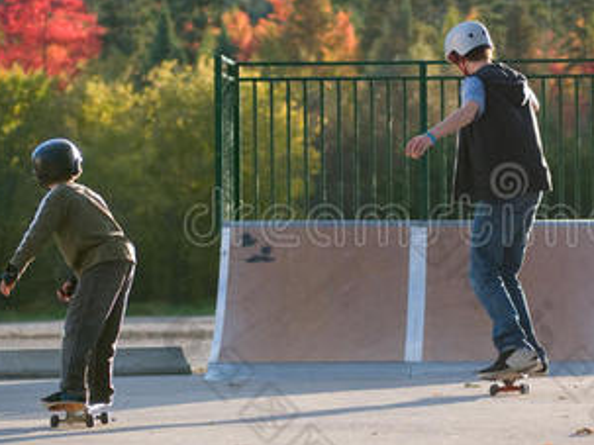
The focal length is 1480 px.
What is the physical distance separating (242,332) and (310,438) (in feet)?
14.6

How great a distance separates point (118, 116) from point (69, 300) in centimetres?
5150

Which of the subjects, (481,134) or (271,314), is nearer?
(481,134)

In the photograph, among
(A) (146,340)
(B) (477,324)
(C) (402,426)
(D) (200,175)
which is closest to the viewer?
(C) (402,426)

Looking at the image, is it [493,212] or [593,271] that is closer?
[493,212]

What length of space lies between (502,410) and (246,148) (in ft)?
143

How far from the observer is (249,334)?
12.1 m

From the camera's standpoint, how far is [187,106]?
56.9 meters

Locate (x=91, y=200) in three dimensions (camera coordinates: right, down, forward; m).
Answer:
(-1.16, -0.12, 8.44)

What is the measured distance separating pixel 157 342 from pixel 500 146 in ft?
41.6

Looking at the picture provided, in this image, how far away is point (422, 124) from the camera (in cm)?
1241

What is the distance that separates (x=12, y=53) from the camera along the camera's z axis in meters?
80.0

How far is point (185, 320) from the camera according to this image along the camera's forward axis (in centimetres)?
3087

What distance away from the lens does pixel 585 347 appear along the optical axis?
11.6 meters

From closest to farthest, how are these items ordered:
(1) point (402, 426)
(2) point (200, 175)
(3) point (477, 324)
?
(1) point (402, 426) → (3) point (477, 324) → (2) point (200, 175)

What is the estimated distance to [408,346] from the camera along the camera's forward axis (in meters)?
11.6

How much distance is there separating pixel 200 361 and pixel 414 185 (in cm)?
2513

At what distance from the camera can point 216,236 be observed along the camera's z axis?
46223 mm

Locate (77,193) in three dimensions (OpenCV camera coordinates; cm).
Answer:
(-122, -16, 837)

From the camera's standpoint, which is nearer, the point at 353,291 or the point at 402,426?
the point at 402,426

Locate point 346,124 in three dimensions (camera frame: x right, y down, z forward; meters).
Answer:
(1.57, -3.13, 47.24)

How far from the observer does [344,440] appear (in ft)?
25.0

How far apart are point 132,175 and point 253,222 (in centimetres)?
4332
